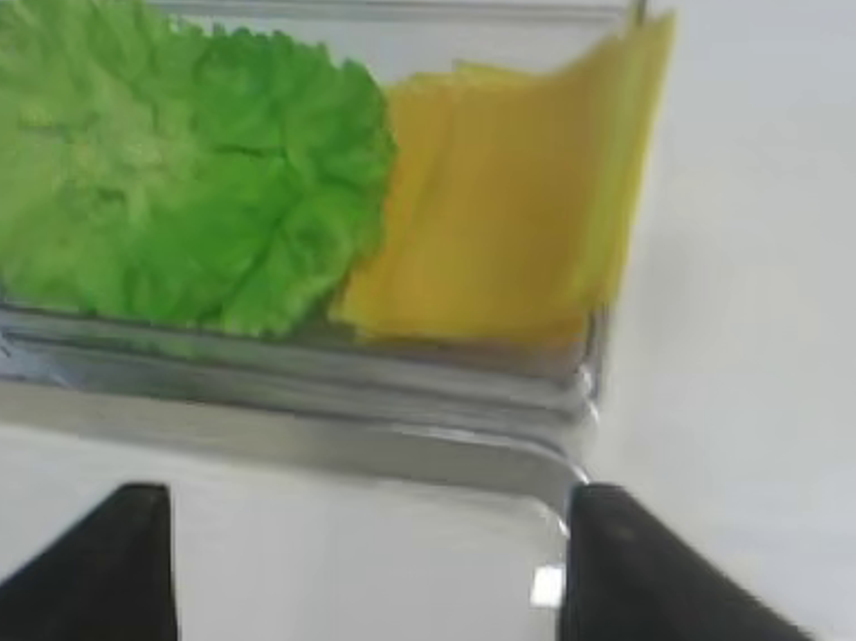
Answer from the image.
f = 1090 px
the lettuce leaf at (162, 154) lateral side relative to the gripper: left
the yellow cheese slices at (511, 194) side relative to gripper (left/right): right
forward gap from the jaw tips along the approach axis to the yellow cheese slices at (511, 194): 21 centimeters
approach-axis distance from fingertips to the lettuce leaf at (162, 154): 25 centimeters
